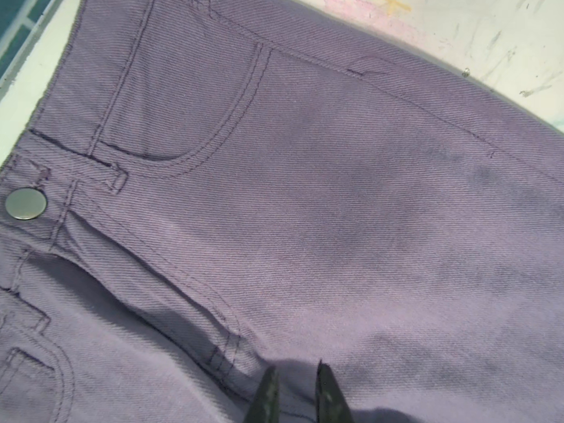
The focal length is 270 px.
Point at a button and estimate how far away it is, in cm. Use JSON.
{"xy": [26, 201], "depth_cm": 17.4}
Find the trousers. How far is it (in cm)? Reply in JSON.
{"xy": [304, 203], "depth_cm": 17.7}
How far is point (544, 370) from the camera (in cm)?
17.9
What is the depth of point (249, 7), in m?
0.178
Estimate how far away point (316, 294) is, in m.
0.176
